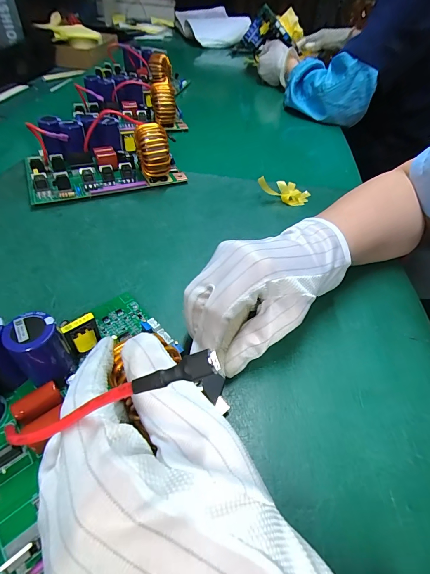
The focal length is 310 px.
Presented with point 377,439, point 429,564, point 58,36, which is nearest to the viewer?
point 429,564

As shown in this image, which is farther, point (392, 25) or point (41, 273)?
point (392, 25)

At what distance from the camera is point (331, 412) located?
0.737 feet

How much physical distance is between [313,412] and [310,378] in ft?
0.087

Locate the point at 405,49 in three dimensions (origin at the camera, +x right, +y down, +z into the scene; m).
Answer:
(0.353, -0.440, 0.583)

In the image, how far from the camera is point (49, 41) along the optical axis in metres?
0.741

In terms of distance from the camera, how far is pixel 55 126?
39.7 cm

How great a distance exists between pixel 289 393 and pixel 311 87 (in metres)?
0.627

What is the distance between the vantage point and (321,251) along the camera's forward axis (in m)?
0.246

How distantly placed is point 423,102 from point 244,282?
0.750 metres

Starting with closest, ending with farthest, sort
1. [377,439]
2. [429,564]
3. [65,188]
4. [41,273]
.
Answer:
[429,564], [377,439], [41,273], [65,188]

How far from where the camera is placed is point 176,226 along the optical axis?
14.34 inches

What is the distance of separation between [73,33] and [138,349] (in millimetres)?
974

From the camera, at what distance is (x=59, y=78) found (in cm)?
70.9

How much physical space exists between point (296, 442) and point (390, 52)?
2.294 feet

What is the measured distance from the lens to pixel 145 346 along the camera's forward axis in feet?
0.509

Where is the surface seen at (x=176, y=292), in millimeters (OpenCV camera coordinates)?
(-37, 5, 296)

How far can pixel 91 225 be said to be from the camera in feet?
1.171

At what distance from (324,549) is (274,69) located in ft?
2.875

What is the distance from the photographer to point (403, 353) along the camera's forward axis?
0.852 feet

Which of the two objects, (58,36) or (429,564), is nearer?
(429,564)

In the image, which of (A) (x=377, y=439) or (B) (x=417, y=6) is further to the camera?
(B) (x=417, y=6)

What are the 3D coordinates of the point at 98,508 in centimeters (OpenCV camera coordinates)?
(-3.6, 6.9, 9.9)
